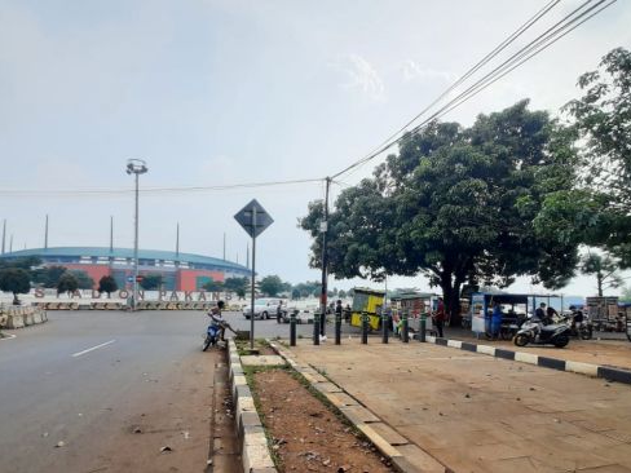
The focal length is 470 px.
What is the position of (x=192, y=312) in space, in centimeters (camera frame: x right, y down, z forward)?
(-1051, 644, 3895)

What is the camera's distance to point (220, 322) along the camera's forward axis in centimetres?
1351

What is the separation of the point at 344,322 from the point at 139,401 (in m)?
24.8

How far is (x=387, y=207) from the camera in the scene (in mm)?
24098

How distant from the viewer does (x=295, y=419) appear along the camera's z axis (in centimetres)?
547

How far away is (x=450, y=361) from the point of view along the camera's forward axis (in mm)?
11671

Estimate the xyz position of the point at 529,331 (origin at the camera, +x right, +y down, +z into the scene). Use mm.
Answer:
(6954, 3115, 16011)

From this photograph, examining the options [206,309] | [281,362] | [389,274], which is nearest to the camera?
[281,362]

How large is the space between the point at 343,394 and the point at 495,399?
2167 millimetres

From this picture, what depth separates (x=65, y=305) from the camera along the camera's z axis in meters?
41.3

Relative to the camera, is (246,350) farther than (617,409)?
Yes

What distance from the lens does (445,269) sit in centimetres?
2562

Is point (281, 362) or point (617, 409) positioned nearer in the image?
point (617, 409)

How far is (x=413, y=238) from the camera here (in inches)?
833

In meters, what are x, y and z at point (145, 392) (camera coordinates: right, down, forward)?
(-2.70, 2.47, 7.20)

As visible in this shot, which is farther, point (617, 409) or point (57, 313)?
point (57, 313)

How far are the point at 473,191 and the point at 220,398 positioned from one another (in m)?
15.7

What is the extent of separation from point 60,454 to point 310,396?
11.4 ft

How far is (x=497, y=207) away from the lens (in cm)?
2038

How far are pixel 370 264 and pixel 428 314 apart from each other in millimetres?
6791

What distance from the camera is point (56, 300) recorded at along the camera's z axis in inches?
1654

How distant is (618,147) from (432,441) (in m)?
8.36

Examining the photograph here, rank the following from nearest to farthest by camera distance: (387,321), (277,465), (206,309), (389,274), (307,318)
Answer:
1. (277,465)
2. (387,321)
3. (389,274)
4. (307,318)
5. (206,309)
